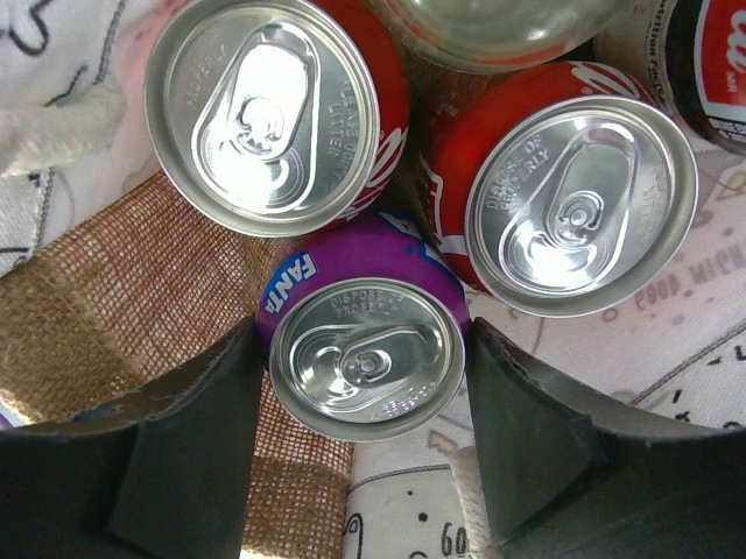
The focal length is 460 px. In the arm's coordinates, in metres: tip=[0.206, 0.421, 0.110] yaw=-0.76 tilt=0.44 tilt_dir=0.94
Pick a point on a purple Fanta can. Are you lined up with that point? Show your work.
Purple Fanta can: at (366, 361)
Where the gripper would land: (367, 332)
Offset right in the image ≈ 0.002 m
Offset up in the image ≈ 0.010 m, ignoring height (the point only appears below the landing spot because of the viewpoint)
Image right, in the arm's axes = (cos(yaw), sin(yaw)) = (cos(-0.76), sin(-0.76)) = (0.725, -0.689)
Image up, in the arm's axes = (-sin(yaw), cos(yaw)) = (0.689, 0.725)
Move = offset right × image right + offset up × image up = 0.002 × (0.725, -0.689) + 0.010 × (0.689, 0.725) = (0.008, 0.006) m
New position = tip + move = (0.206, 0.421) + (0.008, 0.006) = (0.214, 0.427) m
Length of the move = √(0.008² + 0.006²) = 0.010 m
Lined up (within 0.02 m)? 0.010 < 0.02, so yes
